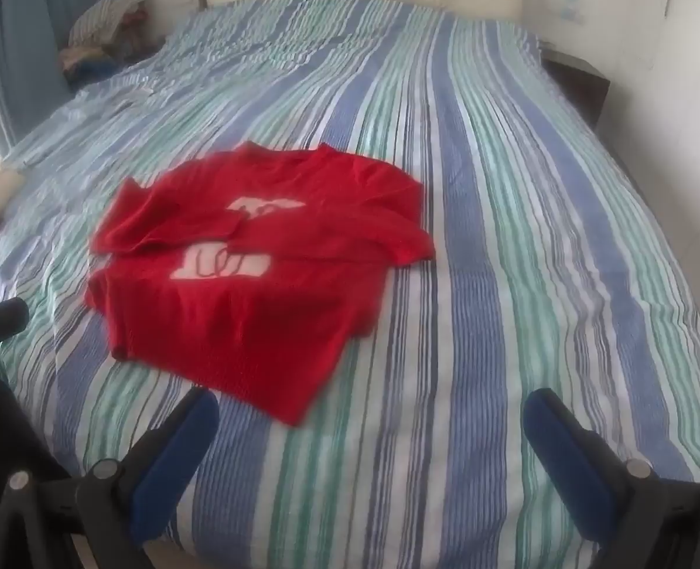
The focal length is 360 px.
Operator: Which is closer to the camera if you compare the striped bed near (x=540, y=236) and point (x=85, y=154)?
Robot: The closer one is the striped bed near (x=540, y=236).
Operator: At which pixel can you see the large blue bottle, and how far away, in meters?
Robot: The camera can't see the large blue bottle from here.
